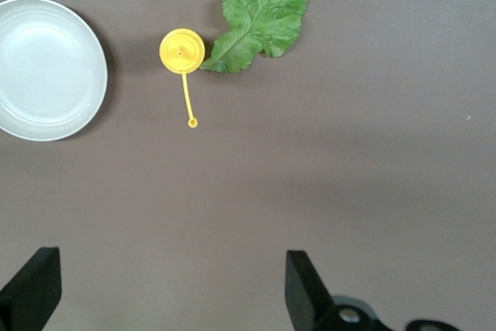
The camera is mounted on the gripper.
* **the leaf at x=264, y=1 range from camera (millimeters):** 518
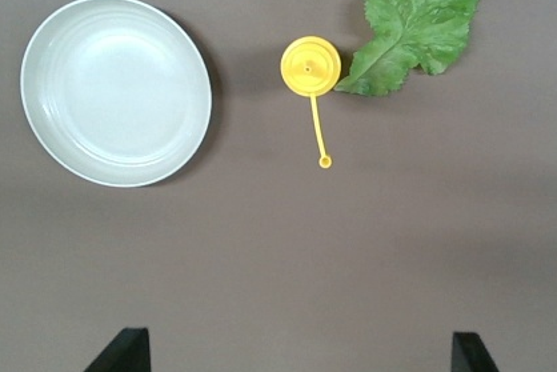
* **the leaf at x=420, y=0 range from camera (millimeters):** 521
